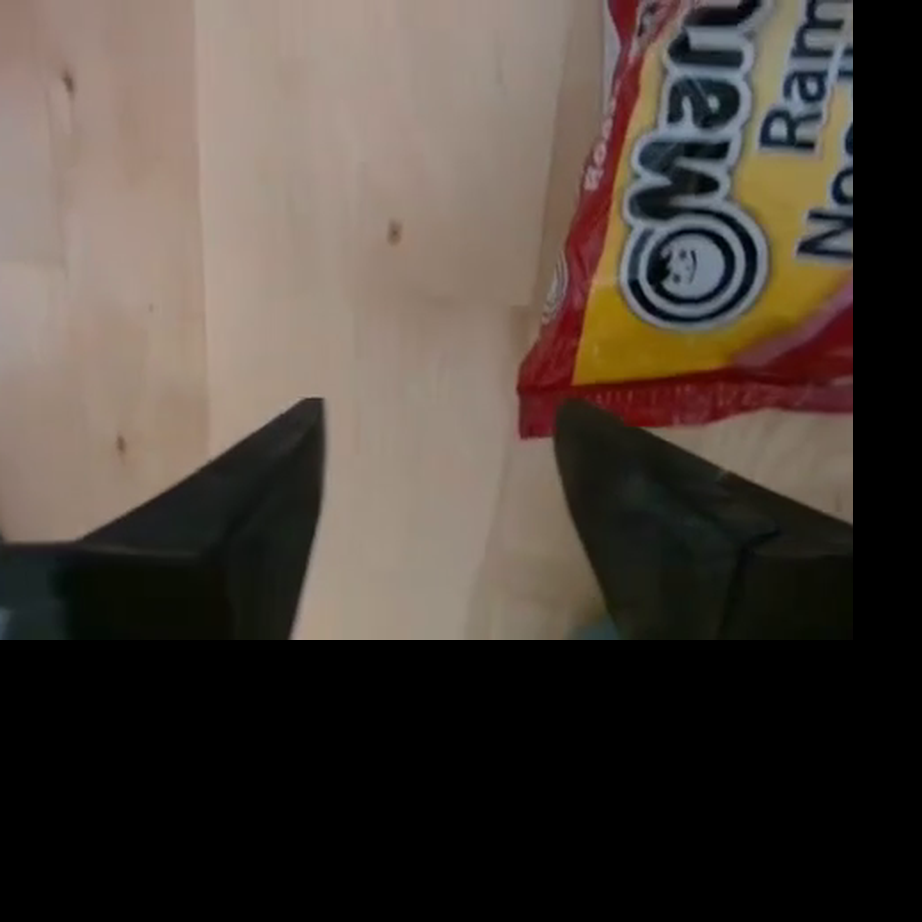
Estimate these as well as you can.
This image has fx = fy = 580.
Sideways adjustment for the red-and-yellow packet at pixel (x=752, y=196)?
Roughly 1.9 inches right for the red-and-yellow packet at pixel (x=752, y=196).
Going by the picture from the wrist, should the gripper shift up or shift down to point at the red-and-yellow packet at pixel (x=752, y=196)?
That's a move up.
